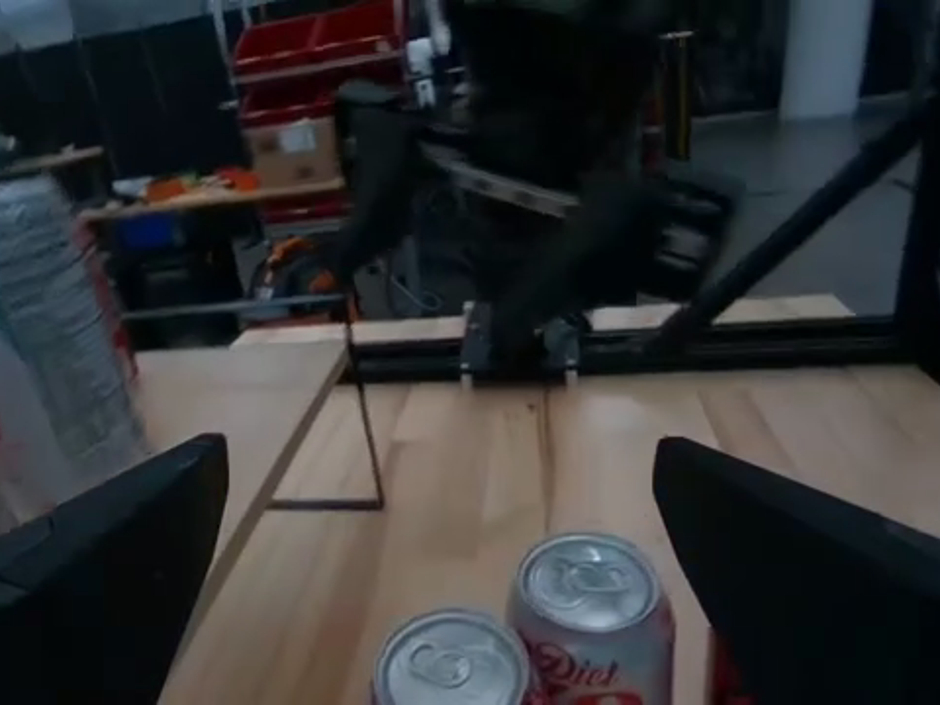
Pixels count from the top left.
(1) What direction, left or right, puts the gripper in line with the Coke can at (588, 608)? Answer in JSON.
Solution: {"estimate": "right"}
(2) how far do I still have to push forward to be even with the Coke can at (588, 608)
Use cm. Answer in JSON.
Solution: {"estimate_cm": 9.9}
